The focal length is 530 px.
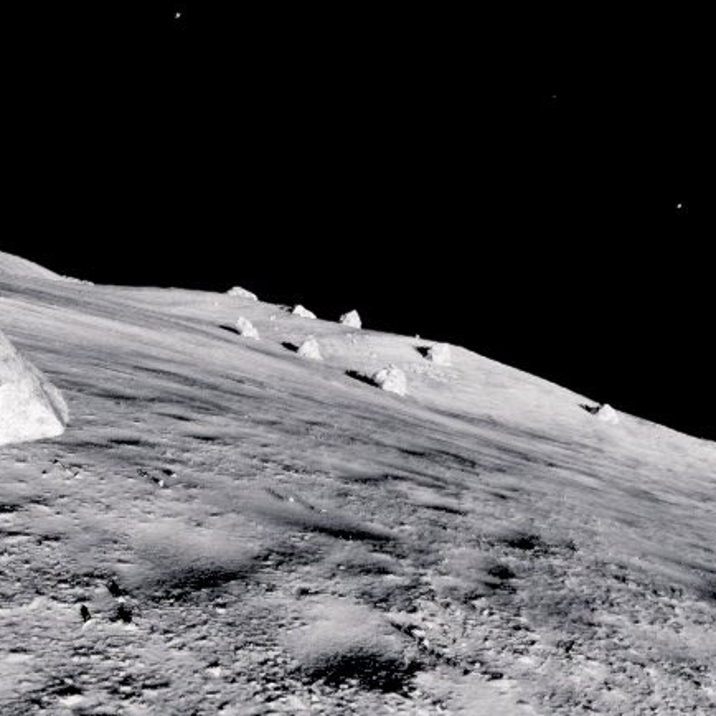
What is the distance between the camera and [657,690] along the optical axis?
311cm

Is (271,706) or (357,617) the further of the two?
(357,617)

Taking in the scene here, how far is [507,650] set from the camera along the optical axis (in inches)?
124

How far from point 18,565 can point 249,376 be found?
1444 centimetres

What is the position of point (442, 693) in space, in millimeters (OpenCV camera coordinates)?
(430, 1725, 2569)

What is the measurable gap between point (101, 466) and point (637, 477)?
32.5 m

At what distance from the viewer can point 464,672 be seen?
8.70 feet

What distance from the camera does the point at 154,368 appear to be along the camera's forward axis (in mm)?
12342

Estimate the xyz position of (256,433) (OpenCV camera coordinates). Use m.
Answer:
(-1.61, 1.21, 8.09)

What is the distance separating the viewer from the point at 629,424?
80.4 m

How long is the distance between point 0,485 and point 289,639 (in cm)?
258

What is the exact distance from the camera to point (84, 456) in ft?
15.7

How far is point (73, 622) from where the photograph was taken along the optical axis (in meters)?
2.39

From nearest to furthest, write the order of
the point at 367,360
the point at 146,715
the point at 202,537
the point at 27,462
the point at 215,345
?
the point at 146,715 < the point at 202,537 < the point at 27,462 < the point at 215,345 < the point at 367,360

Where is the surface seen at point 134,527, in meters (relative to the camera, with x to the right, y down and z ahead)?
(-1.61, 1.22, 3.56)

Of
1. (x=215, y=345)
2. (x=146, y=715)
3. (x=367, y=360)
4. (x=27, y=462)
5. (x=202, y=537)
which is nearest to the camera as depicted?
(x=146, y=715)

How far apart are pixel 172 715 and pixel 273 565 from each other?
1526 mm

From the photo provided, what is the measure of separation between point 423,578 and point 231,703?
2.06 m

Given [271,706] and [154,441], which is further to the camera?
[154,441]

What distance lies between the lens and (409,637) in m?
3.02

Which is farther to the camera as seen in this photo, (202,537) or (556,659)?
(202,537)

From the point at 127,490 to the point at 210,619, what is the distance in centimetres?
188

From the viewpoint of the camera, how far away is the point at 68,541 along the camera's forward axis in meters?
3.13
